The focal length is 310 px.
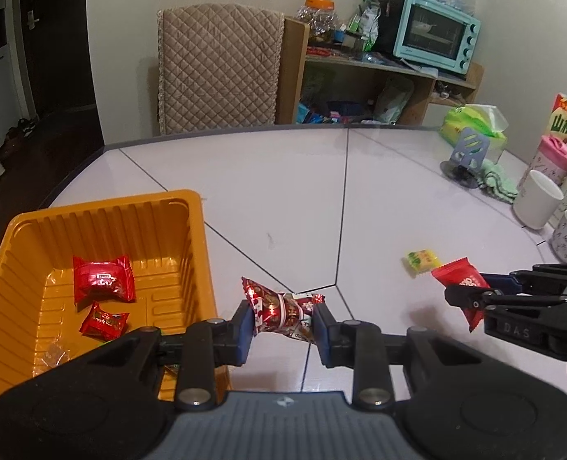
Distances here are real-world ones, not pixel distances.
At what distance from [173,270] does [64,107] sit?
9.786ft

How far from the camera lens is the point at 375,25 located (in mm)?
1017

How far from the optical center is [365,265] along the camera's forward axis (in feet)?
1.11

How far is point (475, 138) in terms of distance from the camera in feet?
1.53

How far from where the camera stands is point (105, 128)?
1.18m

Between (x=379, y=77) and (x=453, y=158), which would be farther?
(x=379, y=77)

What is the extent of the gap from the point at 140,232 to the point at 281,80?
0.93 meters

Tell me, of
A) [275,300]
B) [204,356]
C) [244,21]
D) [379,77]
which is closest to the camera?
[204,356]

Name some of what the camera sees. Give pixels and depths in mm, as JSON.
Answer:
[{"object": "dark red patterned candy", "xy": [284, 306], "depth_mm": 149}, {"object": "orange tray", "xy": [193, 237], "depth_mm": 248}]

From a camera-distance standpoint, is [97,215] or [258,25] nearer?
[97,215]

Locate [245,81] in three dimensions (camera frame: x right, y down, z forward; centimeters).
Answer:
(-13.5, -53.4, 100.5)

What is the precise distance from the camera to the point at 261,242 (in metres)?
0.34

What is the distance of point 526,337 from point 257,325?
160 mm

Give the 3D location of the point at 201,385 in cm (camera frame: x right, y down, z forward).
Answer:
(-2.0, 3.7, 6.4)

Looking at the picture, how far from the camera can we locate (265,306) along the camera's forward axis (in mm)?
149

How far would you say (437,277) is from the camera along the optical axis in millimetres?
250

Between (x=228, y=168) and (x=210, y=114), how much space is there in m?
0.71

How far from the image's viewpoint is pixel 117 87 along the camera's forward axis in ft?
3.51
